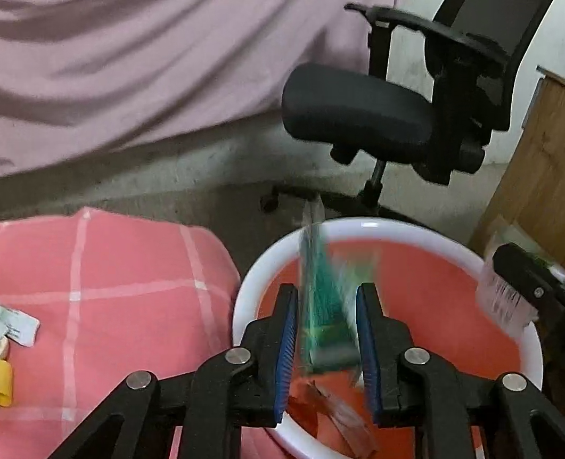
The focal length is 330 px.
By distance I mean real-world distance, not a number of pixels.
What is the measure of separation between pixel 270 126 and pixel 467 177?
1.11 meters

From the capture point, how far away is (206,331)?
235 millimetres

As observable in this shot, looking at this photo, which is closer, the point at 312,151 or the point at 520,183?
the point at 520,183

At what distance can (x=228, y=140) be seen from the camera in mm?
1104

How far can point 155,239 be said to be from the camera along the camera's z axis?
0.996 ft

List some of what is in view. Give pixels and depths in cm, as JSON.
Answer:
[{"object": "pink sheet", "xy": [134, 11], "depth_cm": 66.6}, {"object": "blurred green wrapper", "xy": [323, 304], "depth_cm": 11.3}, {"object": "pink checked cloth", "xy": [108, 278], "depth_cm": 25.3}, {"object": "black office chair", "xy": [407, 101], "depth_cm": 70.1}]

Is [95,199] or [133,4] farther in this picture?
[95,199]

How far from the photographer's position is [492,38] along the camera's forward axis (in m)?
0.50

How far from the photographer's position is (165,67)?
0.80 m

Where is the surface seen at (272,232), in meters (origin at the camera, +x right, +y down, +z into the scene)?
(-0.033, 0.011, 1.066)

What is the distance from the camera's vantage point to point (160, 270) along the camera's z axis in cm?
27.4

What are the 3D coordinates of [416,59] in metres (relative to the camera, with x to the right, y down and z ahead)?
(0.522, -0.681, 1.101)

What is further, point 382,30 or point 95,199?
point 95,199

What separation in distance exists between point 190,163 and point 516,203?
100.7 centimetres

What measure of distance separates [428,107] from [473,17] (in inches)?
11.06

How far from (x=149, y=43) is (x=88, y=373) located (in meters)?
0.86

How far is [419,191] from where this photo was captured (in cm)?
133.8

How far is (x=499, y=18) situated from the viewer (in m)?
0.48
